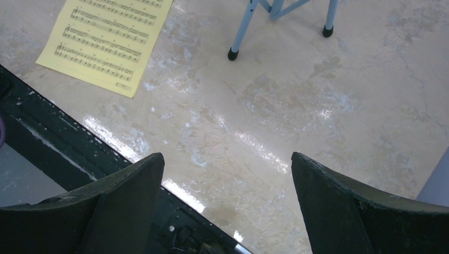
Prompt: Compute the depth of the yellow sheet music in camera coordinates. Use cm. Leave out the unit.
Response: 46.9

